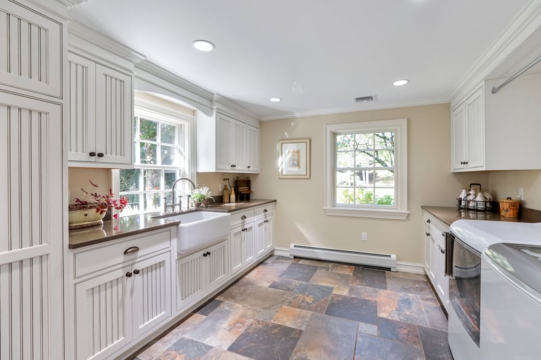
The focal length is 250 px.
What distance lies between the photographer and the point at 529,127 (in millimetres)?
2084

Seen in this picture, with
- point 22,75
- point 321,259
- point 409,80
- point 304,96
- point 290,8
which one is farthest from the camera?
point 321,259

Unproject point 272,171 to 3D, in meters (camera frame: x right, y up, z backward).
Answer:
(0.03, 0.15, -4.18)

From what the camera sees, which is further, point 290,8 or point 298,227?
point 298,227

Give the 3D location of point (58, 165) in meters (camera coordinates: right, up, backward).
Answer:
(-1.17, 0.08, -1.38)

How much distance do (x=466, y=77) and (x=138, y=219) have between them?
11.2 ft

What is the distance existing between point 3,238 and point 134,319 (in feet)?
3.18

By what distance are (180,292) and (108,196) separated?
3.35ft

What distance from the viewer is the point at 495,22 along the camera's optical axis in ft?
5.30

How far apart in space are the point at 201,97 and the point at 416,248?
11.2 ft

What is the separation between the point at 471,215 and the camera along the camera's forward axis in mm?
2414

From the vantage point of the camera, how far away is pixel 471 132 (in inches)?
99.4

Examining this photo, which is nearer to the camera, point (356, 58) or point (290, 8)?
point (290, 8)

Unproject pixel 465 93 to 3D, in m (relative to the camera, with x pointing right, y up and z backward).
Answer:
(2.07, 0.92, -2.64)

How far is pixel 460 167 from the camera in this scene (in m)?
2.85

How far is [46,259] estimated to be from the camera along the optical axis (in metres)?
1.31

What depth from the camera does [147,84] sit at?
2.31 metres

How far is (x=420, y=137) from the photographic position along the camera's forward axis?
11.0 ft

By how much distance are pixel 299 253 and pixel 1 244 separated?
3325mm

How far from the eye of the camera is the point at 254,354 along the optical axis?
1.81 meters

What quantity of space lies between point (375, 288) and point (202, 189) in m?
2.39

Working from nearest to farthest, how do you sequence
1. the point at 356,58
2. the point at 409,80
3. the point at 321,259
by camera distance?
the point at 356,58
the point at 409,80
the point at 321,259
